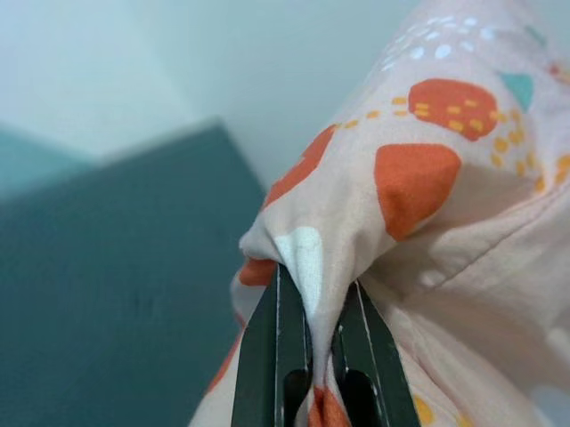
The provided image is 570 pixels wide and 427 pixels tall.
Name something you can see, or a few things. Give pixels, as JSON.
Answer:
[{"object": "quilt", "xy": [427, 223]}]

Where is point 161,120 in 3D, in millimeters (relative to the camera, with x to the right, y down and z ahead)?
(-289, -216, 842)

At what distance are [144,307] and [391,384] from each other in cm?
48.8

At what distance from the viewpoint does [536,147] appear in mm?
123

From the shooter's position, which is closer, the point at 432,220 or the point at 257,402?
the point at 257,402

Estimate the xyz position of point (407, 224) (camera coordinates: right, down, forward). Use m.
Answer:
(0.029, 0.002, 0.089)

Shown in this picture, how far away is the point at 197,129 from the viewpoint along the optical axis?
0.81m

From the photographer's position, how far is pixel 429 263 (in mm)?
110

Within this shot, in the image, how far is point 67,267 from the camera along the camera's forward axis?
1.434ft

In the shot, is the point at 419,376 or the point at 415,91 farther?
the point at 415,91

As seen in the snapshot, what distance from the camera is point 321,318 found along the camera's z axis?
0.247 ft

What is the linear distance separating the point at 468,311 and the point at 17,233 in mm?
465

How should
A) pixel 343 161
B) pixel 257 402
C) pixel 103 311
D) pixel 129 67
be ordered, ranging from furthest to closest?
pixel 129 67, pixel 103 311, pixel 343 161, pixel 257 402

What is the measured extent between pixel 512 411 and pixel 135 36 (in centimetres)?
93.7

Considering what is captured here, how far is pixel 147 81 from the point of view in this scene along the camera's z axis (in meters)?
0.85

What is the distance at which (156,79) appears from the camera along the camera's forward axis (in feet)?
2.82

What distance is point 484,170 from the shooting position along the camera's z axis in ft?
0.33

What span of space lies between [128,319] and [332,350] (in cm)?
46.3
